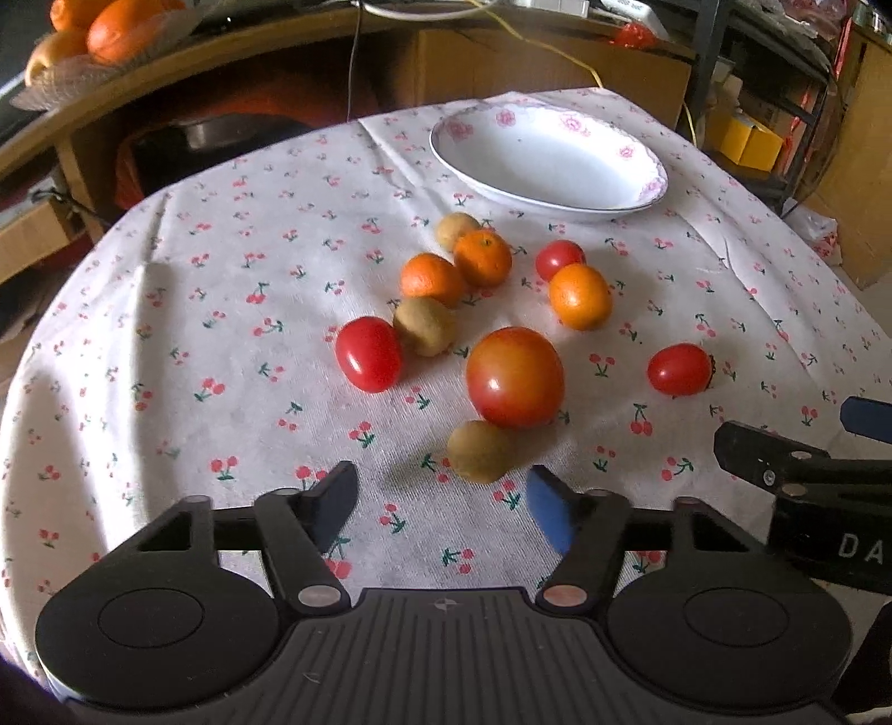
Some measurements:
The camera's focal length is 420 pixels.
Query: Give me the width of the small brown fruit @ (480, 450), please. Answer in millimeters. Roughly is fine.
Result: 26 millimetres
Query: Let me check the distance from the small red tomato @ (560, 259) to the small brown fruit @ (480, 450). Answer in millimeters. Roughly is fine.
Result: 120 millimetres
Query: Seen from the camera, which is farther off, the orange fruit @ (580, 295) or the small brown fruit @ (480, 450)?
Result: the orange fruit
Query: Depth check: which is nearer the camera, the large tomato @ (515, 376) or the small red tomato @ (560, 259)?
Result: the large tomato
